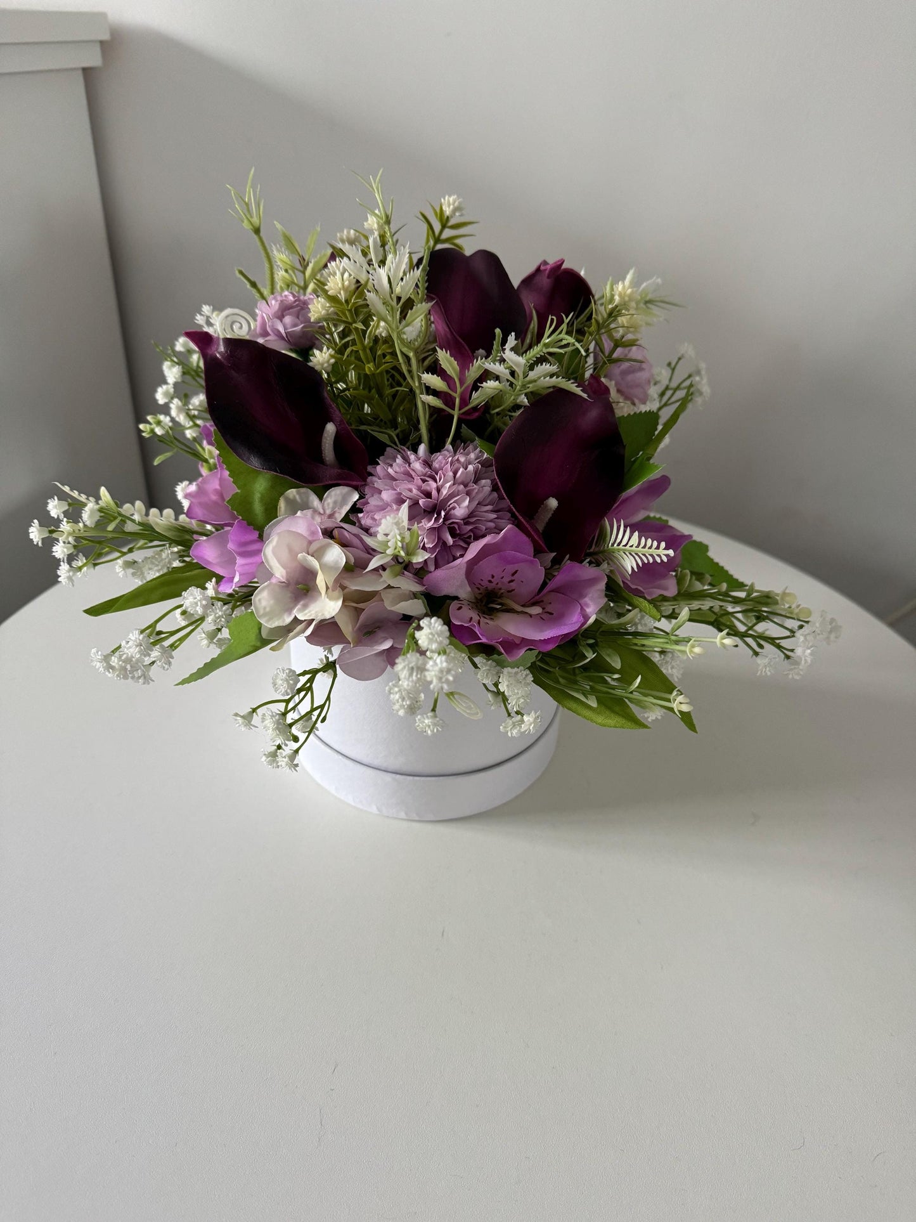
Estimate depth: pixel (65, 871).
Roughly 22.1 in from the viewpoint.
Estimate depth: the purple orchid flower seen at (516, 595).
Roughly 18.8 in from the viewpoint.
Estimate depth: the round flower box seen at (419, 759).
Roughly 22.1 in from the viewpoint.
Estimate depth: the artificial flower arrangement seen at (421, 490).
Roughly 18.4 in from the viewpoint.
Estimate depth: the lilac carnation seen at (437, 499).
Roughly 18.4 in from the viewpoint.
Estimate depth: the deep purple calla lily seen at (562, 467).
Roughly 18.7 in from the viewpoint.
